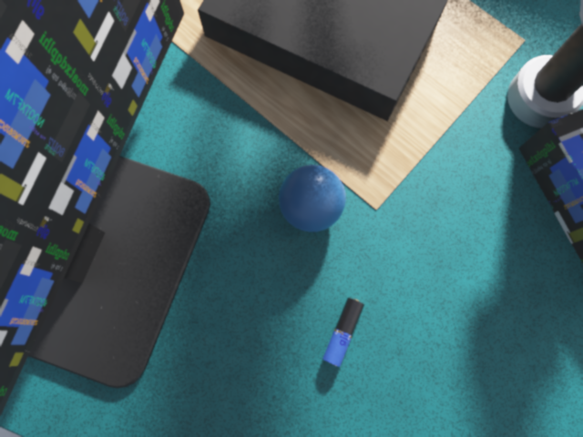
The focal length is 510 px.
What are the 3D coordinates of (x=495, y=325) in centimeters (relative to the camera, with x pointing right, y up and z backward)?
(20.4, -10.7, -51.0)

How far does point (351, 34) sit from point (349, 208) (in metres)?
0.183

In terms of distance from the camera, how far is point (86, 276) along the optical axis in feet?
1.682

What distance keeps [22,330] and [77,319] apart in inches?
3.69

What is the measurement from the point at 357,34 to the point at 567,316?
0.358 meters

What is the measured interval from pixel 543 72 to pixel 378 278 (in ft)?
0.876

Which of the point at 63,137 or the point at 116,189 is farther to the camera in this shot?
the point at 116,189

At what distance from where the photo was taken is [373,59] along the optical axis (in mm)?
524

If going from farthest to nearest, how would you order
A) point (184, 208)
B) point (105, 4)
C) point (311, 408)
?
point (184, 208) → point (311, 408) → point (105, 4)

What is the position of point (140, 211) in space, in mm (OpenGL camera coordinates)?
(-157, 7, -529)

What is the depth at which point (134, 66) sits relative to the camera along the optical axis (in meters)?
0.446

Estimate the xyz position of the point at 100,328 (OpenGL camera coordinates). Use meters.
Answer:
(-0.188, -0.108, -0.500)

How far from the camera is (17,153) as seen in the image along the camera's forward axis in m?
0.332

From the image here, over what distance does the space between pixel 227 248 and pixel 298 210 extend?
0.096m

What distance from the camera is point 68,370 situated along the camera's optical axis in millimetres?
491

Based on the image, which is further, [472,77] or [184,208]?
[472,77]

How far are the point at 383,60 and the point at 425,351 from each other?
29.8 cm

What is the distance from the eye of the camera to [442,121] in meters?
0.561

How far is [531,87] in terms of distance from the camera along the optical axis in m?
0.534

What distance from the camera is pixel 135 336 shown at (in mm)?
498

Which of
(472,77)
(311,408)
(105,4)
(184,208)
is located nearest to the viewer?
(105,4)

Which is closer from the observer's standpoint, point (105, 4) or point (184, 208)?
point (105, 4)

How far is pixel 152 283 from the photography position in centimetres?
51.1
